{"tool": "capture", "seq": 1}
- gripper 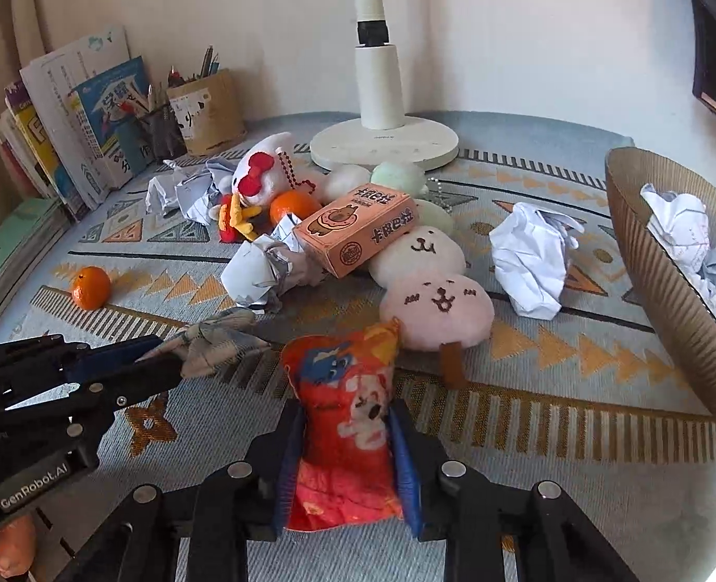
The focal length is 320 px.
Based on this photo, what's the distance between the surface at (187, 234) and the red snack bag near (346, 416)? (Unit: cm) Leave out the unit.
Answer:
23.5
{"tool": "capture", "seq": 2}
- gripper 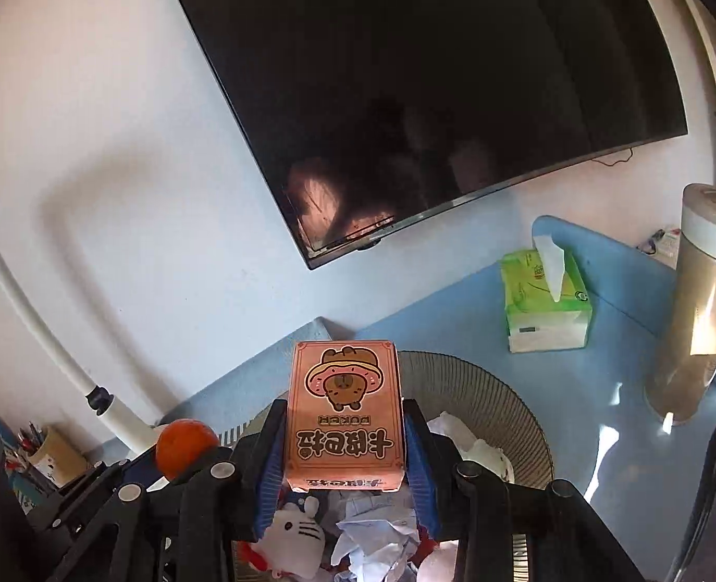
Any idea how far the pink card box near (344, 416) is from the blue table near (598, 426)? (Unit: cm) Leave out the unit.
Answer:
26.3
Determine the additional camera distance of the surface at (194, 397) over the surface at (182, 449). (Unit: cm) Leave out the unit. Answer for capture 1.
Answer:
2.0
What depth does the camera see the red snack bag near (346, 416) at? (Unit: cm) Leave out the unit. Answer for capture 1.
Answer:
10.4
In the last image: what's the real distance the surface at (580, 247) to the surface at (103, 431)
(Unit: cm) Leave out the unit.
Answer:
82.3
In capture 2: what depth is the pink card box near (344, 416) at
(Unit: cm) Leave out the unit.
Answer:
10.3
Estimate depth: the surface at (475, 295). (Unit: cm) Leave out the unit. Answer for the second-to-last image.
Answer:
14.1
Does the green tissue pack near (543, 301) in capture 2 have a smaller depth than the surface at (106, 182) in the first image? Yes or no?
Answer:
yes
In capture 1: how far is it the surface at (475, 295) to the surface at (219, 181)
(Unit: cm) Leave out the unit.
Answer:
22.0
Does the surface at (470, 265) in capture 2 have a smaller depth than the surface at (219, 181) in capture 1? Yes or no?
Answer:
no
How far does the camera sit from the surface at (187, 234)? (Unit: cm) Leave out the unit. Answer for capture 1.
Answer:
25.9
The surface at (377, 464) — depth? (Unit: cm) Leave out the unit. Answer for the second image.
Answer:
9.2
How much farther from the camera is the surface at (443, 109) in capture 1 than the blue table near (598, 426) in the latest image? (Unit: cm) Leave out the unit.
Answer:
14.8
